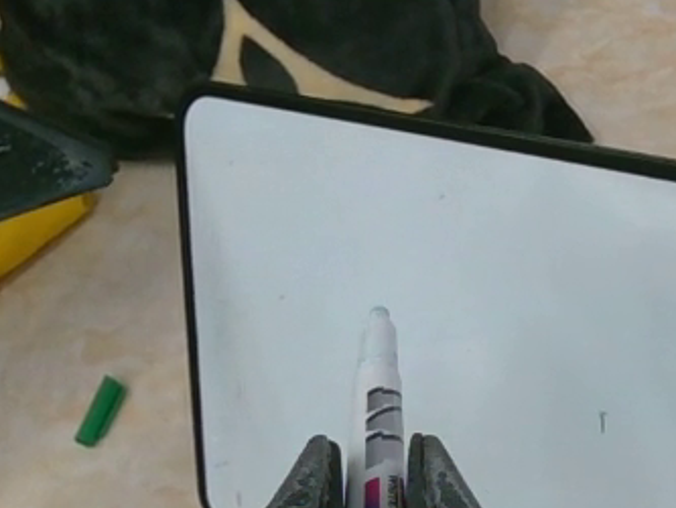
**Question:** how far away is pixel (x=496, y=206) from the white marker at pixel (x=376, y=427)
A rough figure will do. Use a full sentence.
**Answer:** Measured point to point, the white marker at pixel (x=376, y=427) and pixel (x=496, y=206) are 15 centimeters apart.

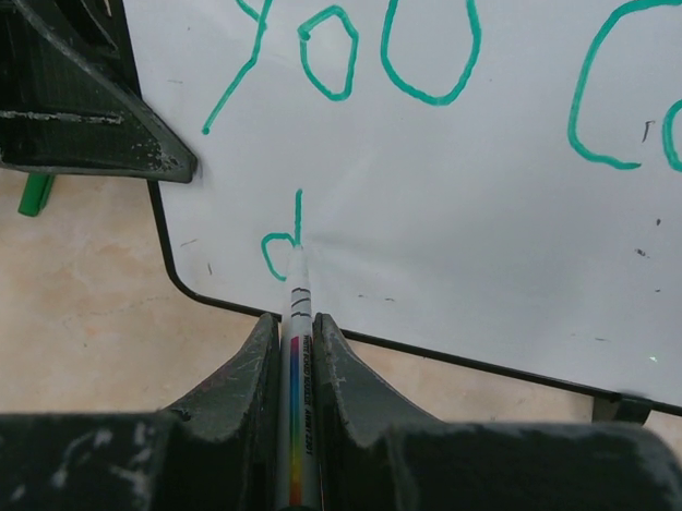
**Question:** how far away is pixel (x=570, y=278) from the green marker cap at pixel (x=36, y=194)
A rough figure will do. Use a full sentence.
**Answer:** Measured point to point, the green marker cap at pixel (x=36, y=194) and pixel (x=570, y=278) are 31 centimeters apart.

